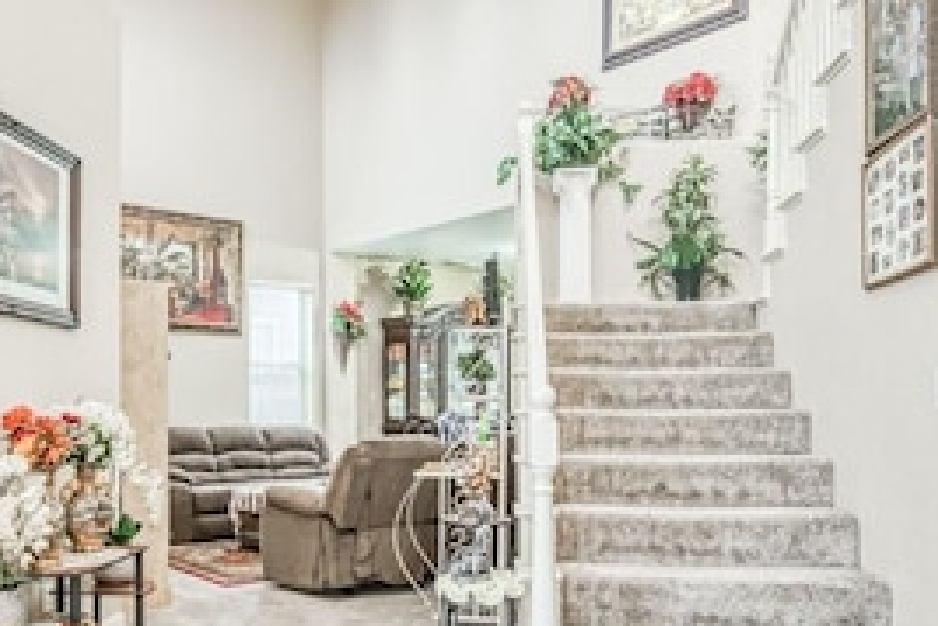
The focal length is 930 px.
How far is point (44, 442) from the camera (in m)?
3.143
